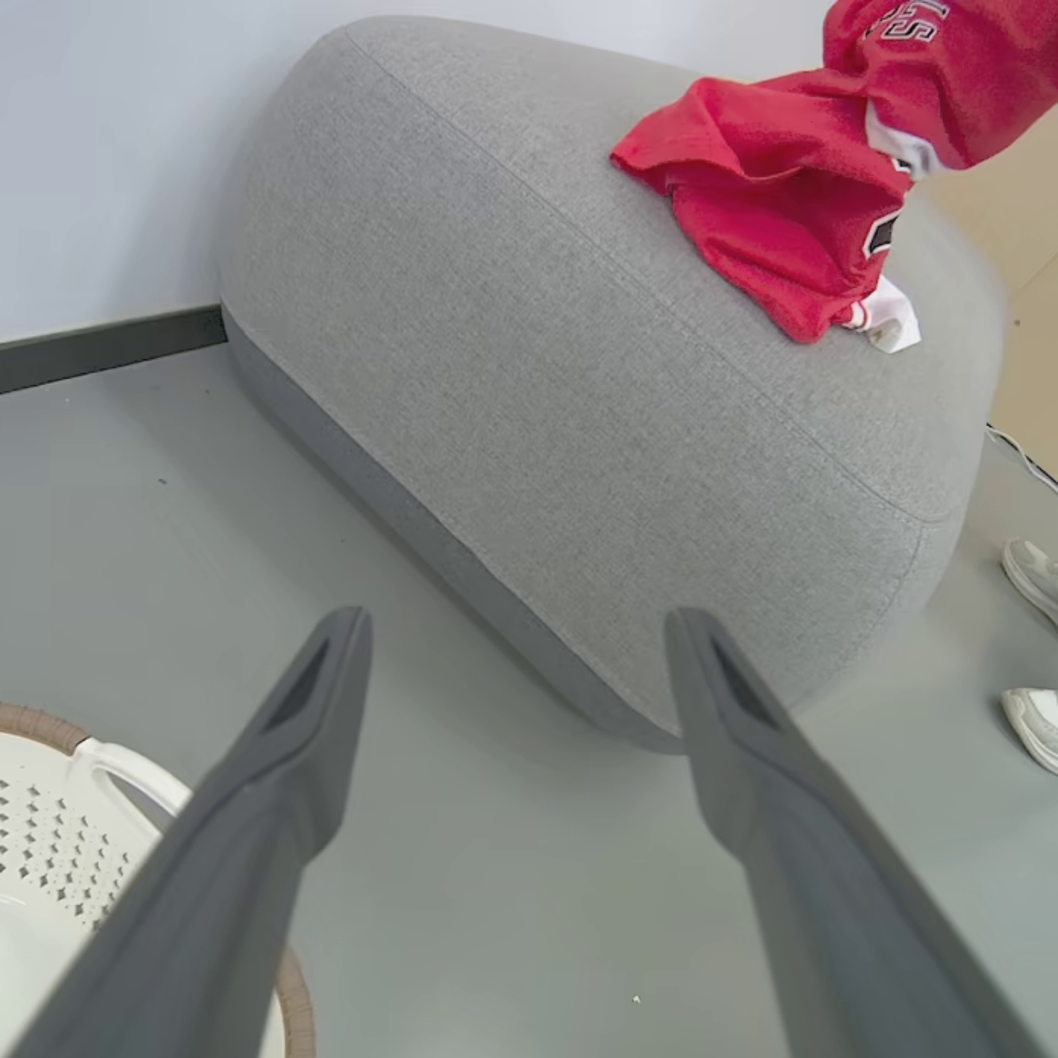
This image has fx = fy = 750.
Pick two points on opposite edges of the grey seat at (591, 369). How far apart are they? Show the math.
True size: about 52.2 cm
Edges: (244, 173), (942, 567)
Size in pixels = sqrt((942 - 244)^2 + (567 - 173)^2) = 802 px
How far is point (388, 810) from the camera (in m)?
0.50
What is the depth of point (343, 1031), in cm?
40.5
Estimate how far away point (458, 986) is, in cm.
44.9
